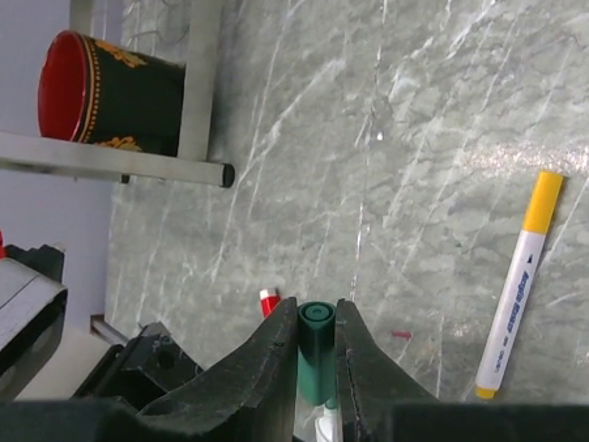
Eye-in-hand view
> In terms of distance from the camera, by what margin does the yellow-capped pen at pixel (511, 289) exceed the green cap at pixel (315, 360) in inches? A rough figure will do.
4
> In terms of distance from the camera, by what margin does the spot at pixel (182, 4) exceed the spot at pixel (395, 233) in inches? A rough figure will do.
10
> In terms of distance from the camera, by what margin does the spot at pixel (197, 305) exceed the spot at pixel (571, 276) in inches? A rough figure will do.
12
